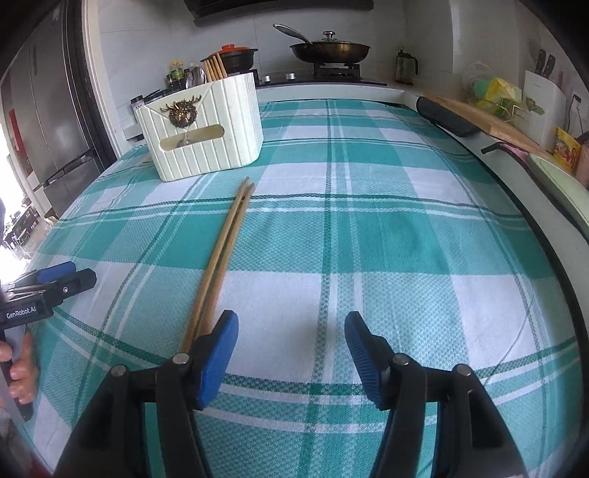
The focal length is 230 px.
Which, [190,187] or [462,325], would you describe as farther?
[190,187]

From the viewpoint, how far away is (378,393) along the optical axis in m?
0.06

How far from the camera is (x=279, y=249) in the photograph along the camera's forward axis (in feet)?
0.57

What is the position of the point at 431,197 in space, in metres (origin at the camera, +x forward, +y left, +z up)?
(0.204, -0.151, 0.061)

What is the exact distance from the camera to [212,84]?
0.634 feet

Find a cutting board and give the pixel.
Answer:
(475, 117)

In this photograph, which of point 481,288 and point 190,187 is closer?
point 481,288

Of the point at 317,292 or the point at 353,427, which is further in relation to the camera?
the point at 317,292

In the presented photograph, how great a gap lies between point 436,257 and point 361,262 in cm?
6.3

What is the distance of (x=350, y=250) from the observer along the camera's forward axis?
166 mm

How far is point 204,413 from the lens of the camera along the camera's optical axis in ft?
0.32

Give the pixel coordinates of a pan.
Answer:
(329, 48)

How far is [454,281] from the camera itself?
0.14 meters

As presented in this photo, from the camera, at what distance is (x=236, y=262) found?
0.560ft

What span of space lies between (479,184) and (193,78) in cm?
46.2

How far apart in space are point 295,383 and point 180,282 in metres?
0.12

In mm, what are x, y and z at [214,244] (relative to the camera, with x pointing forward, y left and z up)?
(187, 65, 8)

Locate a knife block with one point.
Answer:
(541, 96)

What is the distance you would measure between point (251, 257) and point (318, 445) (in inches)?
5.38

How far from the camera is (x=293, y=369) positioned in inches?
4.46
